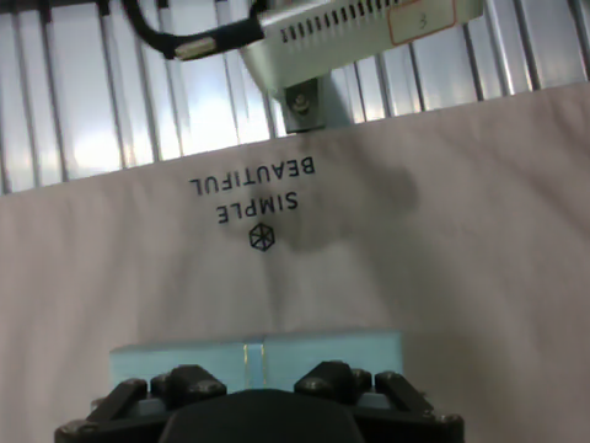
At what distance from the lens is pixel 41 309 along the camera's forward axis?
36.6cm

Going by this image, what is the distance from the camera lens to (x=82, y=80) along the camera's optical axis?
385 millimetres

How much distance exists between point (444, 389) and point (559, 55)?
0.244 metres

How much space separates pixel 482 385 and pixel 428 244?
0.320ft

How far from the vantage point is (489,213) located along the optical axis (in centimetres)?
38.1

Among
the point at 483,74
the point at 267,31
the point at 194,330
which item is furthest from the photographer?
the point at 483,74

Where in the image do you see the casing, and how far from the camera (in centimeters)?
(257, 359), 27.6 centimeters

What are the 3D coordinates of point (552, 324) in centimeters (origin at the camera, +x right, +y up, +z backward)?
(16.9, -6.8, -37.6)

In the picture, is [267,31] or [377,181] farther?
[377,181]

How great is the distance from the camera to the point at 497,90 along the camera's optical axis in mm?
395

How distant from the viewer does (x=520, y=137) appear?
0.386 m

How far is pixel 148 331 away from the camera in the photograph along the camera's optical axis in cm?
36.3

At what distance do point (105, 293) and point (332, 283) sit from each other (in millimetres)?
153

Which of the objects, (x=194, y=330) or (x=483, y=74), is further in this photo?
(x=483, y=74)

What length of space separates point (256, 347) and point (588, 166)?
10.33 inches

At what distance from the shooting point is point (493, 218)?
380 mm

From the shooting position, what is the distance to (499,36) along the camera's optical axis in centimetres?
40.1

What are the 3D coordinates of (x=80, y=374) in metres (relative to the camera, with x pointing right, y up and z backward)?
(-0.142, -0.101, -0.364)
